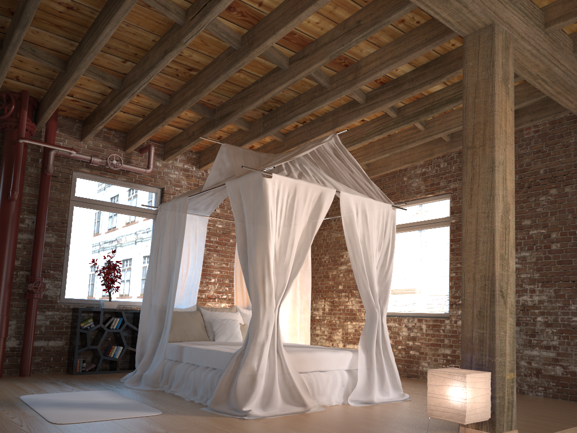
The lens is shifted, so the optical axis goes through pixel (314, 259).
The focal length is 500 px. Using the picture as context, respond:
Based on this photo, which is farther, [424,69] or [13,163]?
[13,163]

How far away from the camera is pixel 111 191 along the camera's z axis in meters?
7.07

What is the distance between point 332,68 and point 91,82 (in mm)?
2791

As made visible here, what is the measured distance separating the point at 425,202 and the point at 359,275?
9.27 feet

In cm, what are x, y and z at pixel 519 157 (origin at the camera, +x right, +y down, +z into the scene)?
(263, -131, 634)

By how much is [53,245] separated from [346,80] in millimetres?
4257

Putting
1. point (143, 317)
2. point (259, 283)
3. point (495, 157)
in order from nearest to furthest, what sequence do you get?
point (495, 157), point (259, 283), point (143, 317)

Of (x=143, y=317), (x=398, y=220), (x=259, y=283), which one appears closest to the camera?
(x=259, y=283)

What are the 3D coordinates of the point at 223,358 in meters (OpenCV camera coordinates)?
(-0.83, 0.92, 4.62)

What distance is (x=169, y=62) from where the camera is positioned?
15.9ft

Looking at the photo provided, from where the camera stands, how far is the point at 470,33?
3958 millimetres

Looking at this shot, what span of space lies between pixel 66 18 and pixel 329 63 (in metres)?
2.57

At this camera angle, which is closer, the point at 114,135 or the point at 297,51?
the point at 297,51

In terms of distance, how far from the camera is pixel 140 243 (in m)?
7.30

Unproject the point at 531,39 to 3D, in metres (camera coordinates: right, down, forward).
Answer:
(1.81, -1.84, 4.16)

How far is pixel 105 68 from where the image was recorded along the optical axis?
545cm

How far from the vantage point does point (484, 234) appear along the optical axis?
367cm

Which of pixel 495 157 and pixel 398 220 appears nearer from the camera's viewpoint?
pixel 495 157

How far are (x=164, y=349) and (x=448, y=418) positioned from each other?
3194mm

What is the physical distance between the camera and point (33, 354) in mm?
6230

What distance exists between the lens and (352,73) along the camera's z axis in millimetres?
5332

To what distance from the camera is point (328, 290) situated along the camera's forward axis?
348 inches

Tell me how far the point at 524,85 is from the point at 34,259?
243 inches
